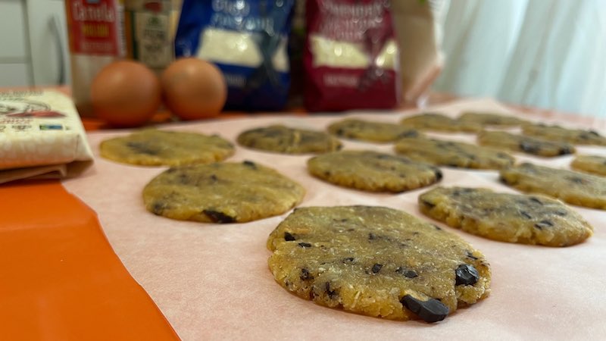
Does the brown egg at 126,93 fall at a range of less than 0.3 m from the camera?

No

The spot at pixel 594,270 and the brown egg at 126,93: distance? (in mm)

284 mm

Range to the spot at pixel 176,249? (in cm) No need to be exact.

31 cm

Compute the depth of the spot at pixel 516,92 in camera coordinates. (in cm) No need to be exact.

67 cm

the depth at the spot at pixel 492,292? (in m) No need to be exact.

0.29 m

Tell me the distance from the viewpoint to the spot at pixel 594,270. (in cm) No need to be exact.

31 cm

